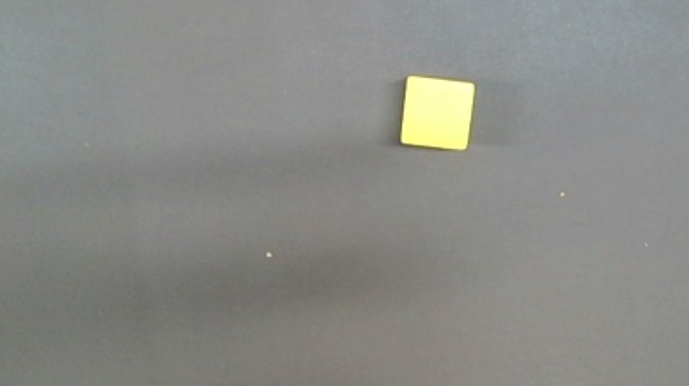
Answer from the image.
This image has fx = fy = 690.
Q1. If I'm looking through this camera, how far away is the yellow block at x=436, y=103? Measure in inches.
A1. 19.7 inches

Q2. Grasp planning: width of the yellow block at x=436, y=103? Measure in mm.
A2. 48 millimetres

